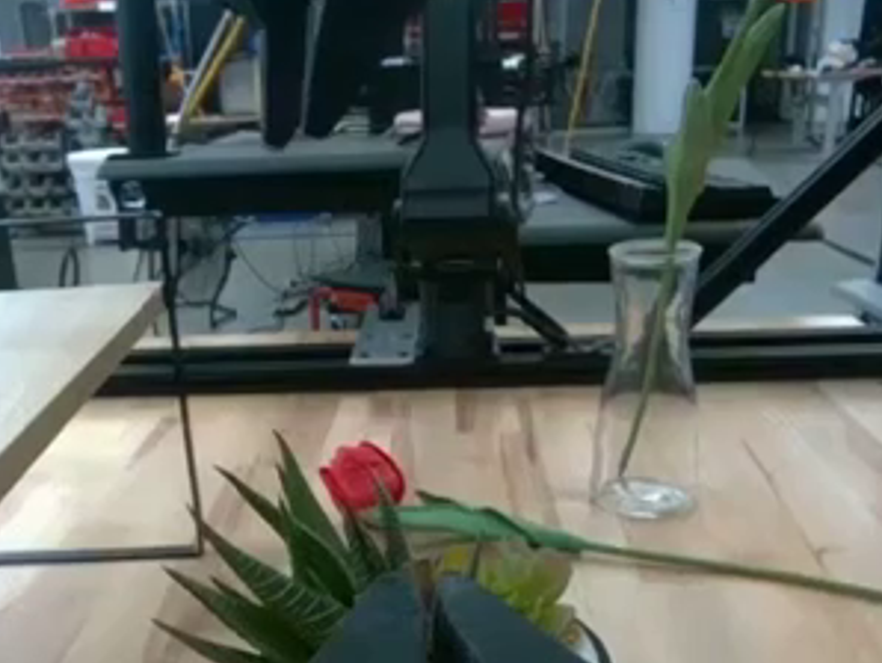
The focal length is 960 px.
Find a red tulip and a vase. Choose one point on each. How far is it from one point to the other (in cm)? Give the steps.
Red tulip: at (347, 469), depth ≈ 56.2 cm
Vase: at (649, 409), depth ≈ 53.3 cm
Gap in the image plane ≈ 17.1 cm
Depth gap = 56.2 − 53.3 = 2.9 cm
Total distance = √(gap in the image plane² + depth gap²) = √(17.1² + 2.9²) = 17.3 cm
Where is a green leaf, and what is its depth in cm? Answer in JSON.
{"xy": [261, 628], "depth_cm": 30.2}
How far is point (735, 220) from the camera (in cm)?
86.9
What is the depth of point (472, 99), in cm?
67.6
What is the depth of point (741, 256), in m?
0.767
